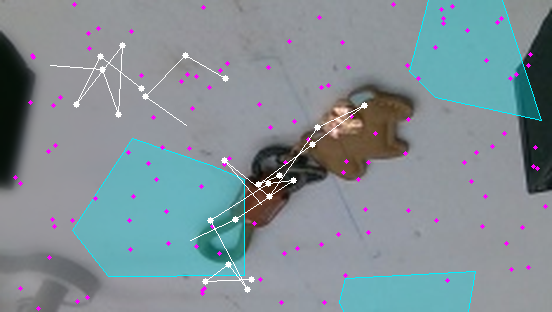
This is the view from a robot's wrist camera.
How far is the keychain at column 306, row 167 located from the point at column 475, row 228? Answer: 9.3cm.
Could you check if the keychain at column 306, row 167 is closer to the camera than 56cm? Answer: Yes.
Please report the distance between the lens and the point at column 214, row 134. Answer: 24.8cm.
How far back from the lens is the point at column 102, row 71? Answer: 23.6cm.
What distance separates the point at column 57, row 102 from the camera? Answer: 25.9cm.
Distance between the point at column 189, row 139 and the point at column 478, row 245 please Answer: 15.9cm.
